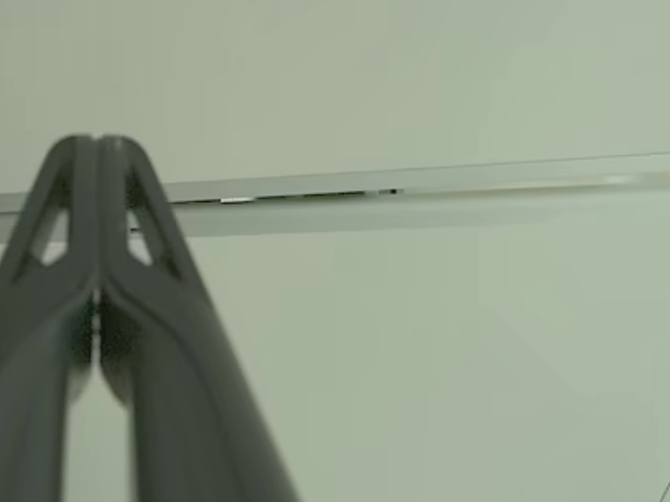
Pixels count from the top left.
Taking depth into account, the spot at pixel (539, 214) and the spot at pixel (530, 264) are 8 cm apart.
The spot at pixel (214, 167) lies at a distance from the spot at pixel (298, 7) of about 20 cm.
The real-world distance between the spot at pixel (252, 313) and the spot at pixel (576, 117) is approximately 42 cm.
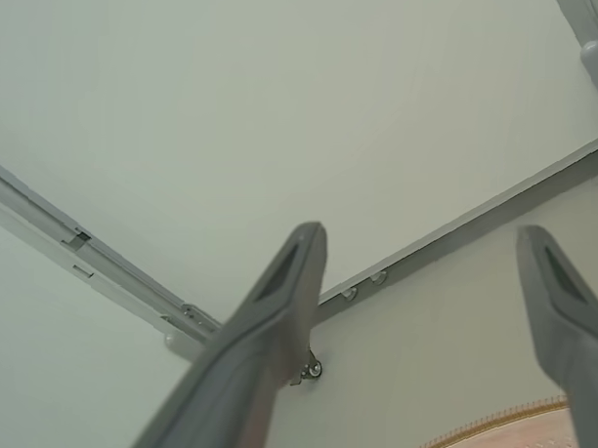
Taking depth into account, the spot at pixel (217, 417) and the spot at pixel (127, 167) are 93 cm apart.
The spot at pixel (297, 157) lies at a distance from the spot at pixel (114, 328) of about 47 cm.
The real-world distance between the spot at pixel (22, 123) and the spot at pixel (3, 183) is approximately 14 cm.
